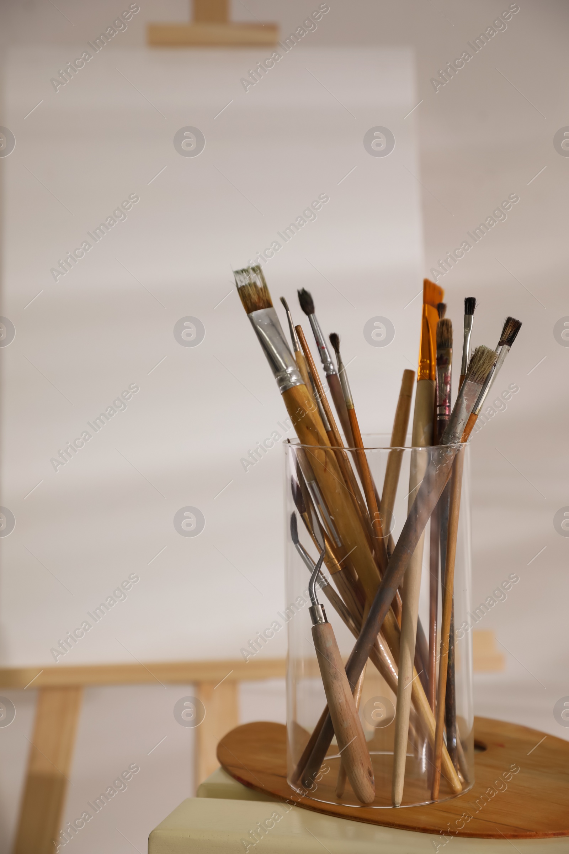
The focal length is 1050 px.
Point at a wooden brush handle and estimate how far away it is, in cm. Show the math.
Position in the image: (446, 615)
Endpoints: (433, 799), (459, 453)
Size in the image = √((459 − 433)² + (799 − 453)²) = 347 px
Physical size ≈ 18.9 cm
Distance from the camera = focal length × physical size / size in the image = 1050 × 18.9 / 347 = 57.2 cm
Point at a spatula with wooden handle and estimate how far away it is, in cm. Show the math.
Position in the image: (339, 690)
Endpoints: (310, 518), (364, 803)
Size in the image = √((364 − 310)² + (803 − 518)²) = 290 px
Physical size ≈ 15.2 cm
Distance from the camera = focal length × physical size / size in the image = 1050 × 15.2 / 290 = 55.0 cm
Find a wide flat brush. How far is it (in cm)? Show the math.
Position in the image: (417, 557)
Endpoints: (396, 805), (434, 284)
Size in the image = √((434 − 396)² + (805 − 284)²) = 522 px
Physical size ≈ 28.0 cm
Distance from the camera = focal length × physical size / size in the image = 1050 × 28.0 / 522 = 56.3 cm
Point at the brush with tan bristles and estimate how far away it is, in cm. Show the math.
Position in the image: (402, 565)
Endpoints: (313, 777), (480, 347)
Size in the image = √((480 − 313)² + (777 − 347)²) = 461 px
Physical size ≈ 24.7 cm
Distance from the camera = focal length × physical size / size in the image = 1050 × 24.7 / 461 = 56.3 cm
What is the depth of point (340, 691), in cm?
55.4
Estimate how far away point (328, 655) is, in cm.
55.8
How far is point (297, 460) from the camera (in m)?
0.582
